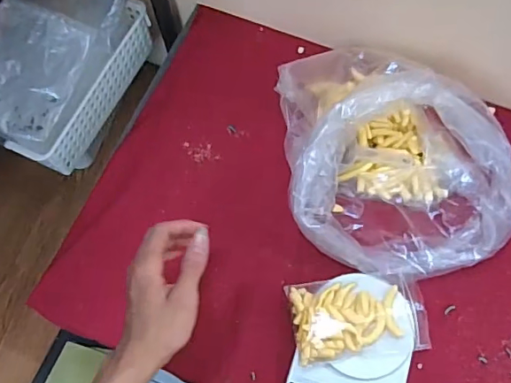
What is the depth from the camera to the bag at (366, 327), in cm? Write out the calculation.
Edges: (293, 325), (425, 308)
Physical span parallel to the image plane ≈ 15.2 cm
Apparent span = √((425 - 293)² + (325 - 308)²) = 133 px
Focal length ≈ 500 px
Distance from the camera = focal length × physical span / apparent span = 500 × 15.2 / 133 = 57.1 cm
